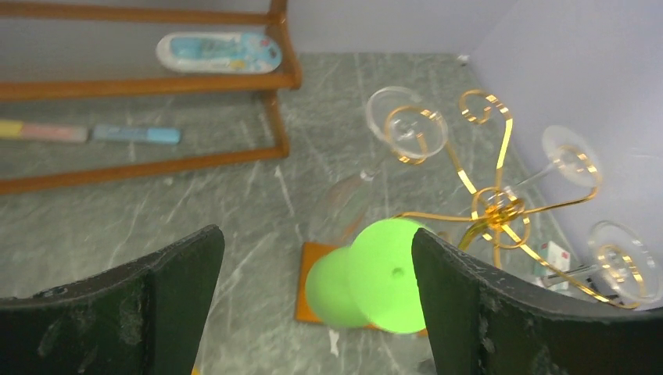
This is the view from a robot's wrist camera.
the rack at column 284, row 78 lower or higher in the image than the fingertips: Higher.
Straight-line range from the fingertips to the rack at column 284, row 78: 38.9 cm.
